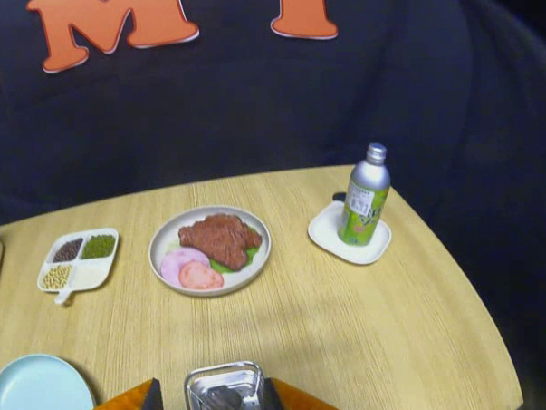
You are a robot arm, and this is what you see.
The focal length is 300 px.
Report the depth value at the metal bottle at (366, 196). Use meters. 0.435
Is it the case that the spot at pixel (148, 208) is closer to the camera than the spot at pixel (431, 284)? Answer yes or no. no
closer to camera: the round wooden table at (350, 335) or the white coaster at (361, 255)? round wooden table
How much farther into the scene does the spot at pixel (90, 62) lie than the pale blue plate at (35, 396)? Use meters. 0.281
